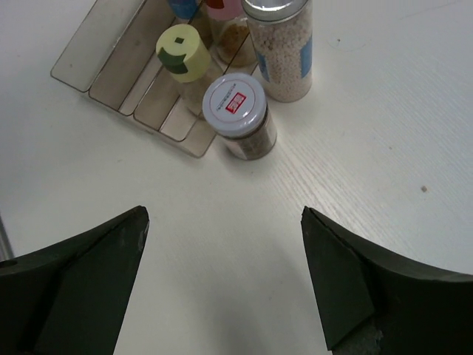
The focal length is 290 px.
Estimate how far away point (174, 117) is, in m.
0.393
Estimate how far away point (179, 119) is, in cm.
39.1
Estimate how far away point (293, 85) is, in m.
0.324
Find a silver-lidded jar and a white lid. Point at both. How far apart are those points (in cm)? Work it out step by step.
Silver-lidded jar: pixel (279, 24), depth ≈ 23.3 cm
White lid: pixel (233, 103), depth ≈ 27.1 cm
Offset across the image ≈ 6.7 cm
Depth offset = 27.1 - 23.3 = 3.8 cm
Straight-line distance = √(offset across the image² + depth offset²) = √(6.7² + 3.8²) = 7.7 cm
